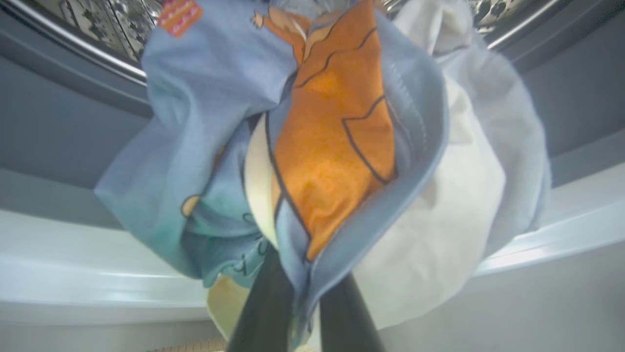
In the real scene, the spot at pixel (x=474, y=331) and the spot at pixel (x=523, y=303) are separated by 14.3 centimetres, point to point.
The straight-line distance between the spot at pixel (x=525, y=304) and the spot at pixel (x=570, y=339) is 10.8 centimetres.
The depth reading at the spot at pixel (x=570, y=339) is 42.3 centimetres.
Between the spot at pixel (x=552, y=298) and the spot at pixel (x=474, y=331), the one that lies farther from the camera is the spot at pixel (x=552, y=298).
